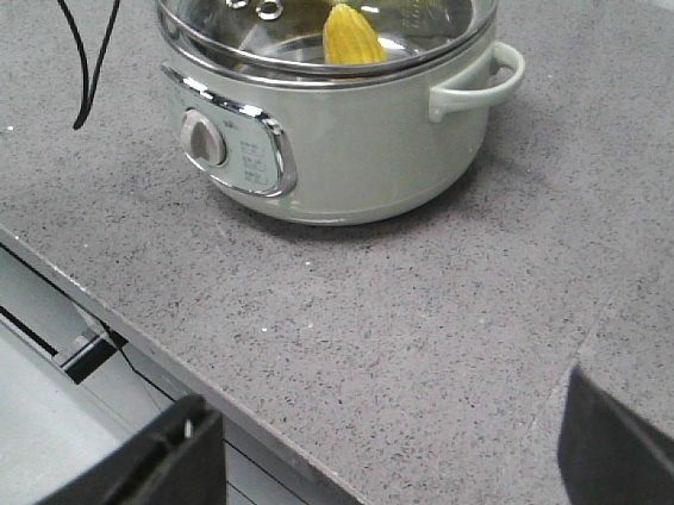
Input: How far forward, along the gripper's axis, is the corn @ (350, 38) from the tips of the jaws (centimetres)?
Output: roughly 38.8 cm
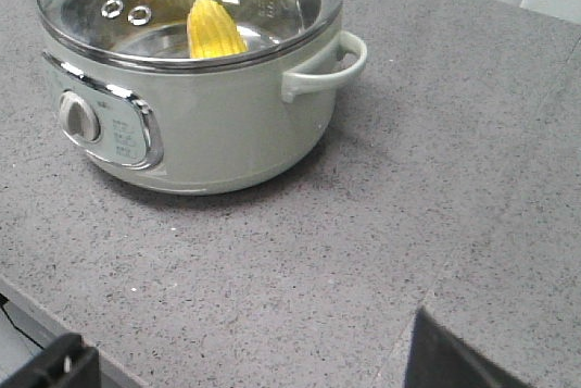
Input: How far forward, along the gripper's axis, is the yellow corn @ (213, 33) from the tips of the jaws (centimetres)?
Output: roughly 38.2 cm
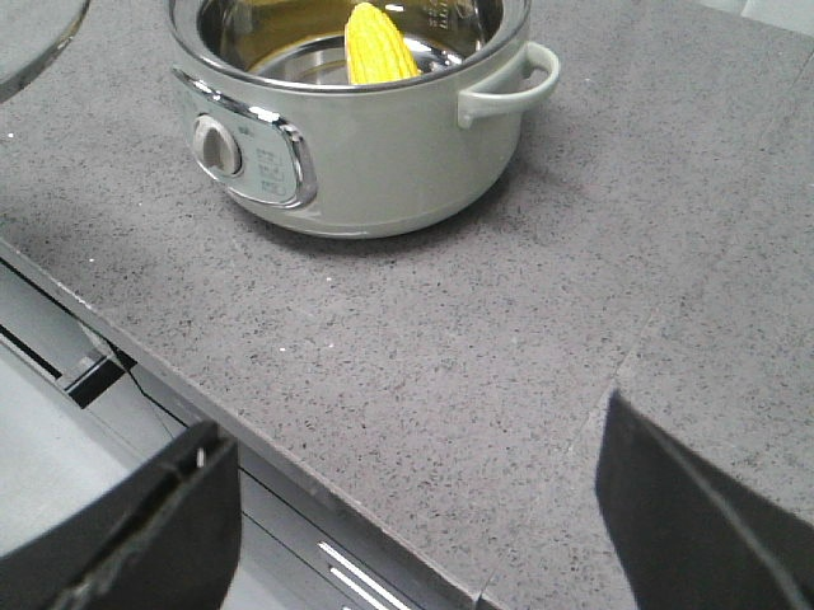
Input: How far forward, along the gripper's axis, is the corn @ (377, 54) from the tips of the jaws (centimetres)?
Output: roughly 36.9 cm
